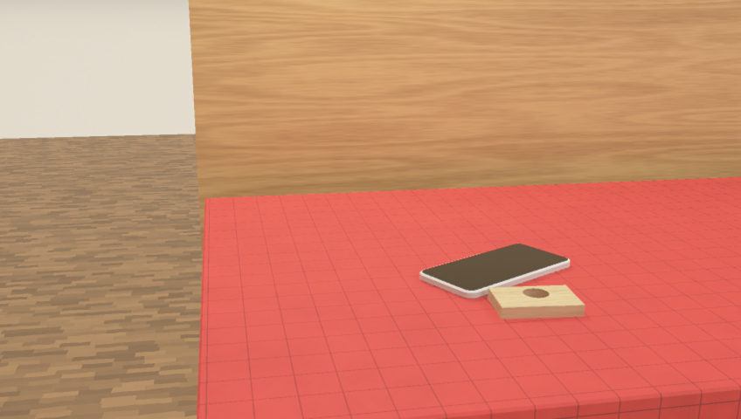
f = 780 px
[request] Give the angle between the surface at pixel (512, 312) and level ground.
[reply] 90 degrees.
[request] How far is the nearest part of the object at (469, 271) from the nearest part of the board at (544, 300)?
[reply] 0.2 inches.
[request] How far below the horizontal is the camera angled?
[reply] 15 degrees.
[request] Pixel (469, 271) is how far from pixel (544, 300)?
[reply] 3.8 inches.
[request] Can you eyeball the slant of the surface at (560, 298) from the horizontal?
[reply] 0 degrees.
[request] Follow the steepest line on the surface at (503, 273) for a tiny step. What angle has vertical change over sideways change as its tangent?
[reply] 0 degrees.
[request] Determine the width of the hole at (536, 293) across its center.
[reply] 0.9 inches.
